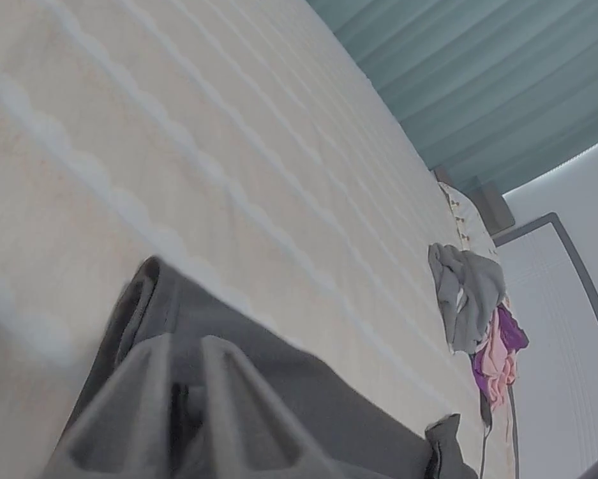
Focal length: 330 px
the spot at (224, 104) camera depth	0.26 metres
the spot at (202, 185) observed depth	0.21 metres
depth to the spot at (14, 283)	0.09 metres
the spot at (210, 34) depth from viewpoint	0.29 metres
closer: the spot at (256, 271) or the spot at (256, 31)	the spot at (256, 271)
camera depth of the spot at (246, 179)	0.25 metres
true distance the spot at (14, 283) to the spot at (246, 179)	0.18 metres
